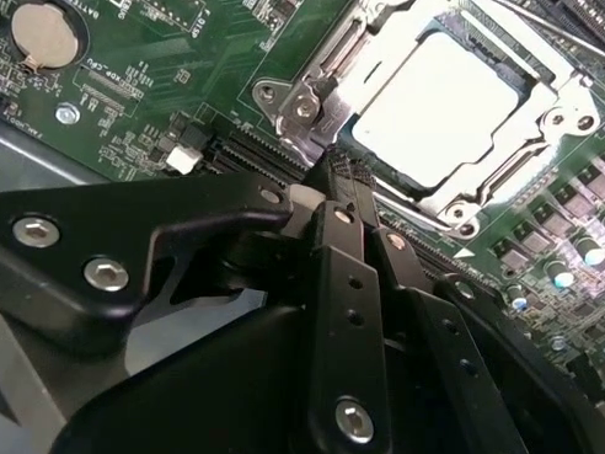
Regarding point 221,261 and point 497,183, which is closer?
point 221,261

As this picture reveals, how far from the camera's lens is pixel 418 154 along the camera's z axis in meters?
0.164

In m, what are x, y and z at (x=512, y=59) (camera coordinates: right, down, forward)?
(0.064, -0.051, 0.146)

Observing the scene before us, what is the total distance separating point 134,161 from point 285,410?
13.3cm

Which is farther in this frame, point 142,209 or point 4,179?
point 4,179

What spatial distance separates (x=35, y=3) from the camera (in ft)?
0.460

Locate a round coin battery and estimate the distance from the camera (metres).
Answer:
(43, 35), 0.145 metres

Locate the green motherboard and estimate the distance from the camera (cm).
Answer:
(160, 27), 15.0 cm

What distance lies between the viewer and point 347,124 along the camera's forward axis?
16.0cm

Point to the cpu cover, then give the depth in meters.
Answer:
(535,144), 0.165 meters

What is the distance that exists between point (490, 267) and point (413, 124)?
0.079 m

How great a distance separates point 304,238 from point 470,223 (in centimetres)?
9.7

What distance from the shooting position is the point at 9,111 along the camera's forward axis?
0.167 metres

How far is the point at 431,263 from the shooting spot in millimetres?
199

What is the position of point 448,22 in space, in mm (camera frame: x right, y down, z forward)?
(43, -61, 142)

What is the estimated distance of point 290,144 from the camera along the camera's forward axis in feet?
0.548

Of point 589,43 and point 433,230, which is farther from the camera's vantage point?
point 433,230

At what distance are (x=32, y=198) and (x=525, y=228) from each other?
0.556 ft

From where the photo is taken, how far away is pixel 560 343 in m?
0.225

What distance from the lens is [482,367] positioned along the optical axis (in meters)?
0.087
